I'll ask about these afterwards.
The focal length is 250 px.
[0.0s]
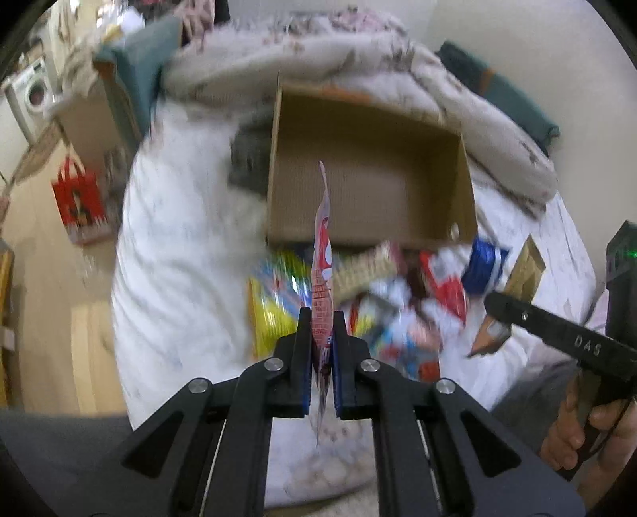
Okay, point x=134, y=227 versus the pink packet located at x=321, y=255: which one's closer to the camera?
The pink packet located at x=321, y=255.
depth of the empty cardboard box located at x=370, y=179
37.0 cm.
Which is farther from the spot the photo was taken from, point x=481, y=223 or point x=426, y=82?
Point x=426, y=82.
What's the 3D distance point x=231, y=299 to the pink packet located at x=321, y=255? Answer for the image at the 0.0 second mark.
20.0 cm.
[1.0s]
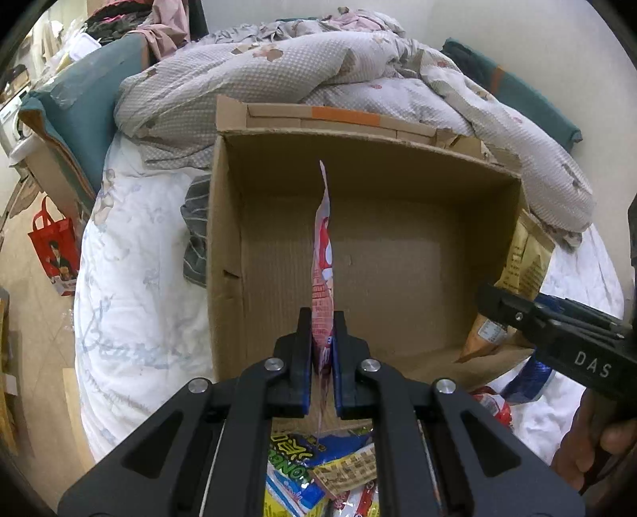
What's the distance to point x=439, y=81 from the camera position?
43.1 cm.
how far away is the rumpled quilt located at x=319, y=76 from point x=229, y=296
34.7 cm.
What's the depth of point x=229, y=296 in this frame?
15.5 cm.
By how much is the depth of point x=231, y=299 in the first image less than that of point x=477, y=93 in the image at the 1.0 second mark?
12.4 cm.
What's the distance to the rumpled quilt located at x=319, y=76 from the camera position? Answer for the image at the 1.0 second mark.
30.7 cm.
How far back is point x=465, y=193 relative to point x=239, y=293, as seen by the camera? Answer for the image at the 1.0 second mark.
3.1 cm.
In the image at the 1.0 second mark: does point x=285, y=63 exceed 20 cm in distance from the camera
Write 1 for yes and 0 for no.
1
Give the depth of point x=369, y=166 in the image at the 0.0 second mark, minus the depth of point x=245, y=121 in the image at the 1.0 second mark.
11.7 cm.
